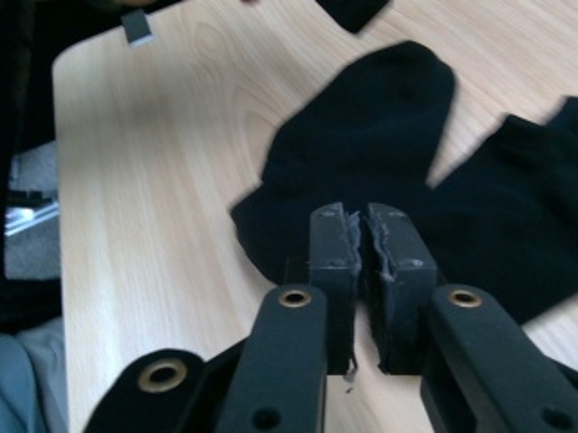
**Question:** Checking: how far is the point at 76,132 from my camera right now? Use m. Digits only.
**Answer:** 0.281

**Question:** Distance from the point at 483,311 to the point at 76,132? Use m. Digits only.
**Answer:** 0.290

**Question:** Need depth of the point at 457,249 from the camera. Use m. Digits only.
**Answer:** 0.165

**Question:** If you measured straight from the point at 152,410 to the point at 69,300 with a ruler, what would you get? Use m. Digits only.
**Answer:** 0.178

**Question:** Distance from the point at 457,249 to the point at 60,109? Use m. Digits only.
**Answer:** 0.291

